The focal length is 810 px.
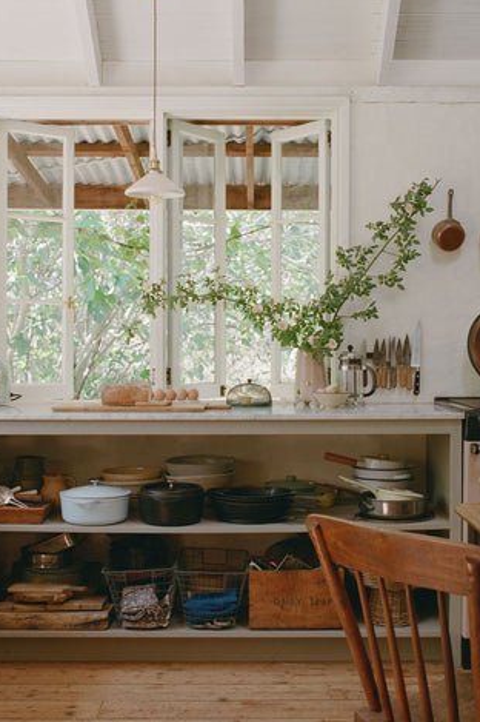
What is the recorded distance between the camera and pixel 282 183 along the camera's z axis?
410cm

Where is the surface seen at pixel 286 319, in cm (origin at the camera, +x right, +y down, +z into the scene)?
(24, -21, 412)

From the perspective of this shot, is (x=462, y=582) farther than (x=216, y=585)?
No

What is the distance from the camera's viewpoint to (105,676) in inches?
132

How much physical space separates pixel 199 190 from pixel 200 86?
1.65ft

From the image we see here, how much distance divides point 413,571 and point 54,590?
7.81ft

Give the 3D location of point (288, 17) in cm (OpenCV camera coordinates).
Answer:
(23, -162, 382)

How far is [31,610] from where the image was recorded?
3480 mm

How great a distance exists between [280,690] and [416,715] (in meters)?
1.49

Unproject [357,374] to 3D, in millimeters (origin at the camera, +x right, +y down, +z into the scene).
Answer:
(565, 66, 3898)

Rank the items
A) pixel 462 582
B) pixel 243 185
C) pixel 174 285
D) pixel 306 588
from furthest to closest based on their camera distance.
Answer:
pixel 243 185 → pixel 174 285 → pixel 306 588 → pixel 462 582

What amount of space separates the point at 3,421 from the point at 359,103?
2.25 meters

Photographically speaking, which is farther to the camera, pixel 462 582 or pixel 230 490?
pixel 230 490

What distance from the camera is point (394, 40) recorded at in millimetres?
3777

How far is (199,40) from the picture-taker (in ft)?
12.8

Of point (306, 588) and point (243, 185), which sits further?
point (243, 185)

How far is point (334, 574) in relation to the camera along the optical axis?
170 cm

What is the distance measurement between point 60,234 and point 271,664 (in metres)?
2.28

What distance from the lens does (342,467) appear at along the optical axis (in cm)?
402

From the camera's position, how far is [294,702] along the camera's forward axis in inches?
120

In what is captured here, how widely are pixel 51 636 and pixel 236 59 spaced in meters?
2.73

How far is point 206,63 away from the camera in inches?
157

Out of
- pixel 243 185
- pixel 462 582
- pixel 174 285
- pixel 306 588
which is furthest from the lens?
pixel 243 185
